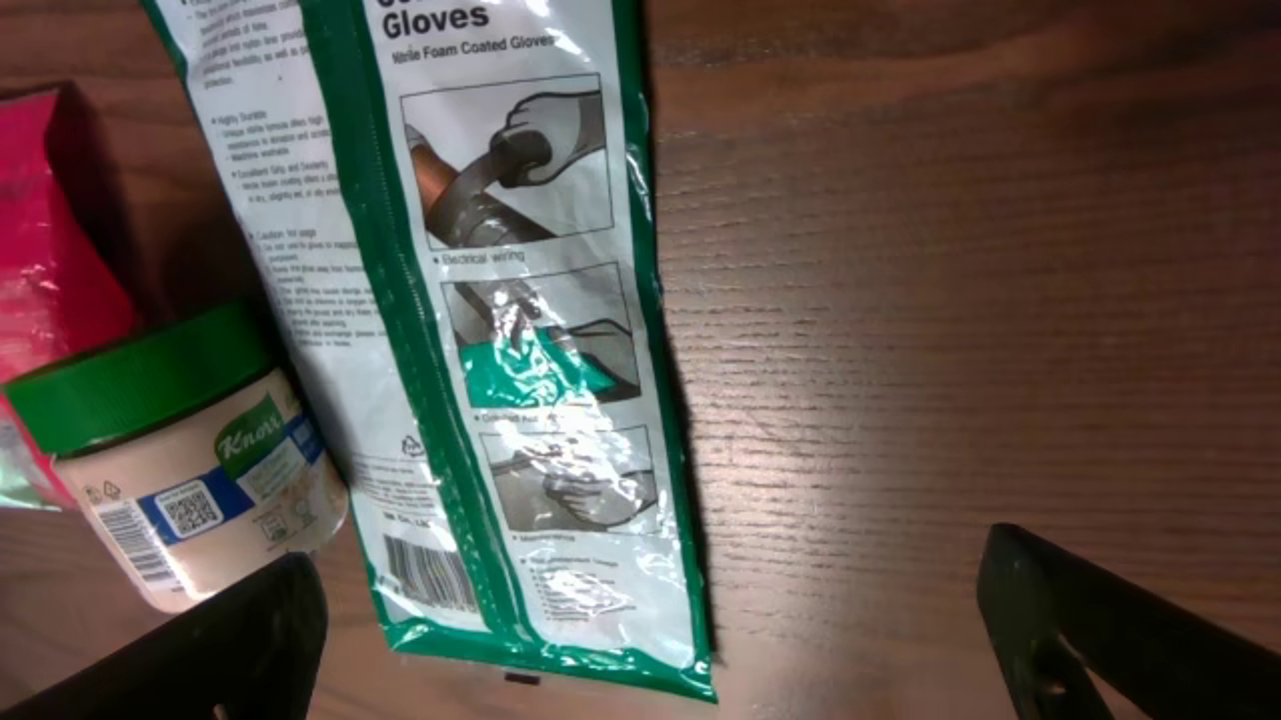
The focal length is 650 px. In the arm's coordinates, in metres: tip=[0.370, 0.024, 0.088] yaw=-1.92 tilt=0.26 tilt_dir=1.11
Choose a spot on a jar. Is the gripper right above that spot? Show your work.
Jar: at (167, 419)
Going straight down, the gripper lands at: (726, 346)
Offset right in the image ≈ -0.151 m
Offset up in the image ≈ -0.019 m
Image right, in the arm's axes = (cos(yaw), sin(yaw)) = (cos(-1.92), sin(-1.92)) = (-0.342, -0.940)
Image up, in the arm's axes = (-sin(yaw), cos(yaw)) = (0.940, -0.342)
Move = offset right * image right + offset up * image up = -0.151 * (-0.342, -0.940) + (-0.019) * (0.940, -0.342) = (0.034, 0.148) m
Target = tip + move = (0.370, 0.024) + (0.034, 0.148) = (0.404, 0.172) m
Distance to move = sqrt(0.034^2 + 0.148^2) = 0.152 m
Lined up (within 0.02 m)? 0.152 >= 0.02, so no
